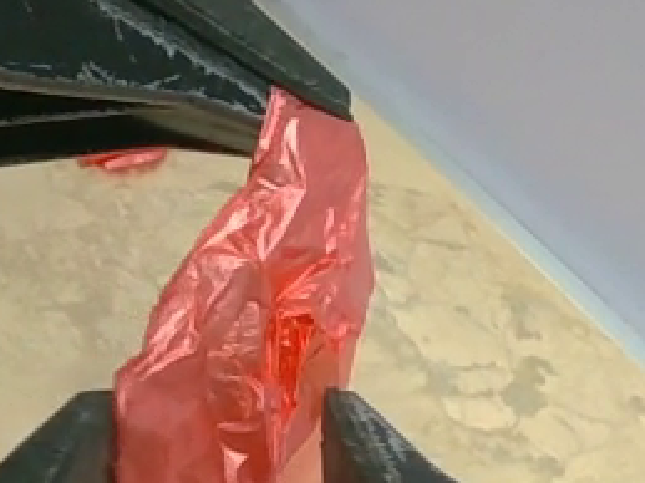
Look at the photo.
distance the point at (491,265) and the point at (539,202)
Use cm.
Roughly 6.7 cm.
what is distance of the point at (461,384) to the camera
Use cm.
The point at (461,384) sits about 60.7 cm away.
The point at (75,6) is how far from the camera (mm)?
About 120 mm from the camera.
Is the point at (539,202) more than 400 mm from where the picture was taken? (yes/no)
Yes
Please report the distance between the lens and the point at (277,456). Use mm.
Around 159 mm.
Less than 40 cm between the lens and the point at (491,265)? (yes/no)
No
